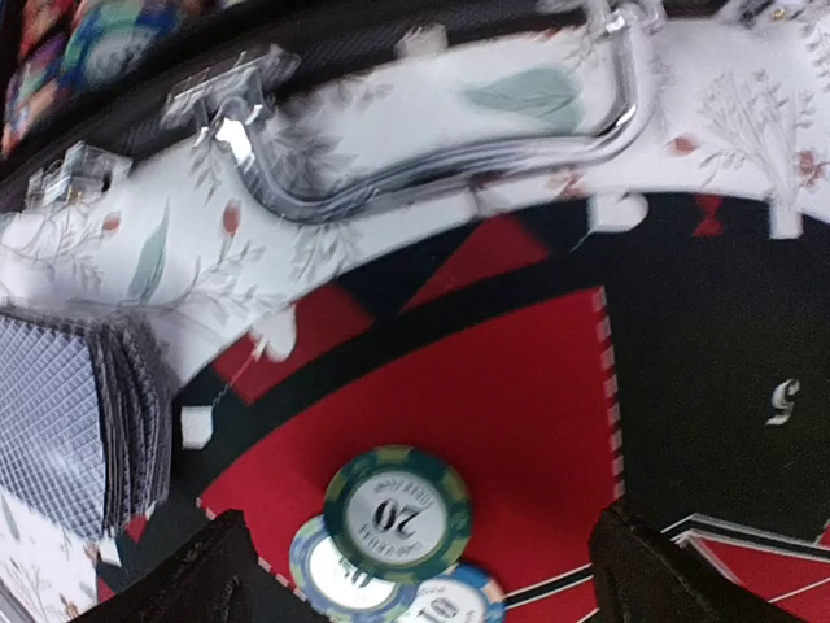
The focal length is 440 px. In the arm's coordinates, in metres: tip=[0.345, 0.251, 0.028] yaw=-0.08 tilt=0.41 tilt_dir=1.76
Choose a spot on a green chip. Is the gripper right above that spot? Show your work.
Green chip: at (398, 513)
Going straight down, the gripper lands at: (429, 507)
Error right in the image ≈ -0.008 m
Error up in the image ≈ -0.002 m
Image right, in the arm's axes = (cos(yaw), sin(yaw)) = (cos(-0.08), sin(-0.08)) = (0.997, -0.080)
Image up, in the arm's axes = (-sin(yaw), cos(yaw)) = (0.080, 0.997)
Move = error right · image right + error up · image up = -0.008 · (0.997, -0.080) + (-0.002) · (0.080, 0.997) = (-0.008, -0.001) m
Target = tip + move = (0.345, 0.251) + (-0.008, -0.001) = (0.337, 0.250) m
Distance to move = √((-0.008)² + (-0.001)²) = 0.008 m
Lined up (within 0.02 m)? 0.008 < 0.02, so yes
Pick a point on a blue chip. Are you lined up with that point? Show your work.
Blue chip: at (462, 593)
Going straight down, the gripper lands at: (429, 507)
Error right in the image ≈ 0.009 m
Error up in the image ≈ -0.032 m
Image right, in the arm's axes = (cos(yaw), sin(yaw)) = (cos(-0.08), sin(-0.08)) = (0.997, -0.080)
Image up, in the arm's axes = (-sin(yaw), cos(yaw)) = (0.080, 0.997)
Move = error right · image right + error up · image up = 0.009 · (0.997, -0.080) + (-0.032) · (0.080, 0.997) = (0.006, -0.033) m
Target = tip + move = (0.345, 0.251) + (0.006, -0.033) = (0.351, 0.218) m
Distance to move = √(0.006² + (-0.033)²) = 0.034 m
Lined up (within 0.02 m)? 0.034 ≥ 0.02, so no
